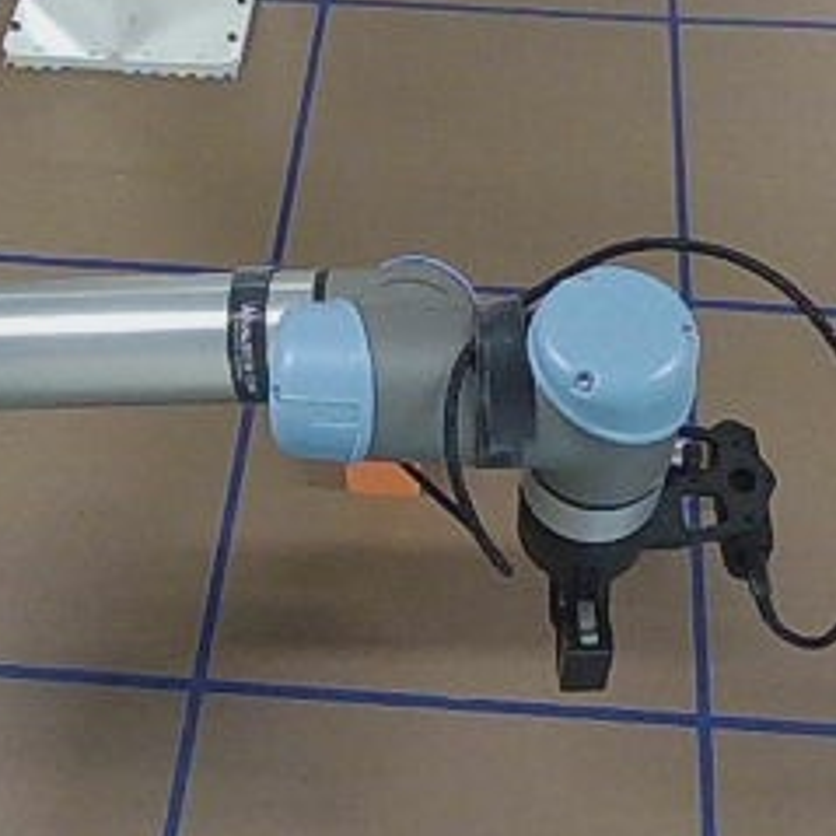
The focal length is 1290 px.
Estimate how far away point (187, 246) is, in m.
1.271
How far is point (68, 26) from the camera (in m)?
1.434
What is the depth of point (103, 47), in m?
1.407
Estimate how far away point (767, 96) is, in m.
1.396
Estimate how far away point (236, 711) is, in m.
1.010
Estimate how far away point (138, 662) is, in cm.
103.0
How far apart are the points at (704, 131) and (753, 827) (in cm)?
70.9
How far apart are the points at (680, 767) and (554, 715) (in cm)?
10.2
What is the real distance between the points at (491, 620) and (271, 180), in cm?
52.1
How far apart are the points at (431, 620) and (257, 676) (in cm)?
14.6
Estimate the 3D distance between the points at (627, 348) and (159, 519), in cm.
65.8
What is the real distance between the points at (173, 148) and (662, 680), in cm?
72.9
